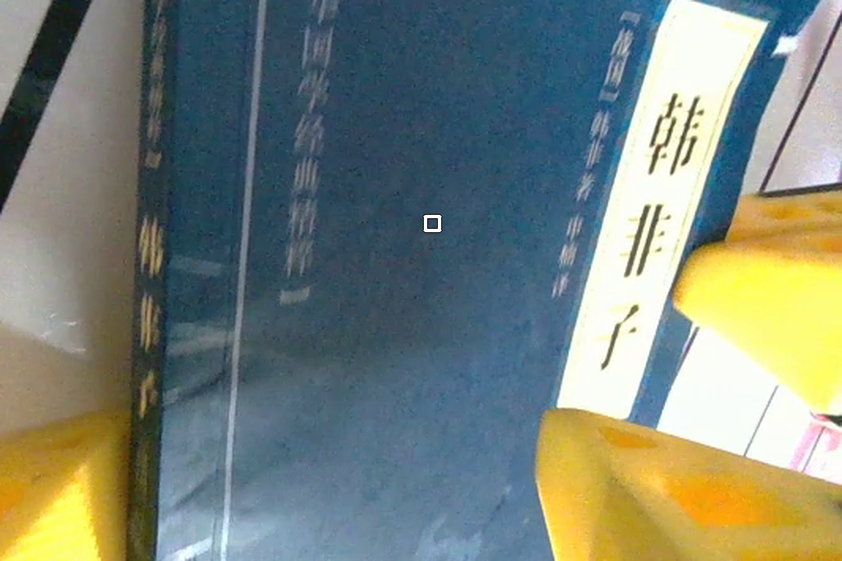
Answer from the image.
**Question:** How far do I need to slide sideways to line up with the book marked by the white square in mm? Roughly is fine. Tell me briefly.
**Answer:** For the book marked by the white square: 13 mm to the right.

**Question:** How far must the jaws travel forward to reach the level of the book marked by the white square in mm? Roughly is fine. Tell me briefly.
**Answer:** Something like 11 mm.

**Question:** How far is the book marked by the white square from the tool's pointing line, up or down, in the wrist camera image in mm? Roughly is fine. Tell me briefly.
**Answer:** Go 31 mm up.

